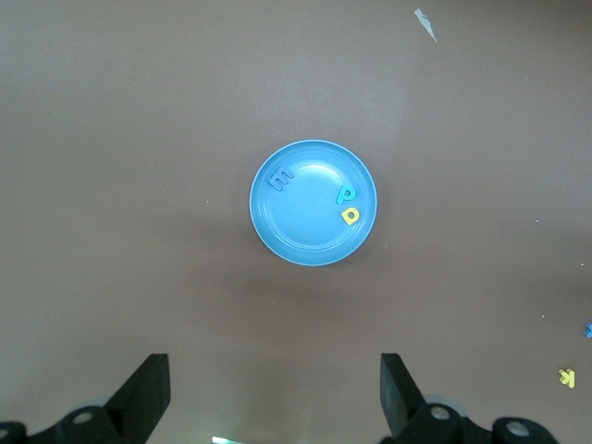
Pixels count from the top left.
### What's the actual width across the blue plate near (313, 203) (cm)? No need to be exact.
About 20 cm.

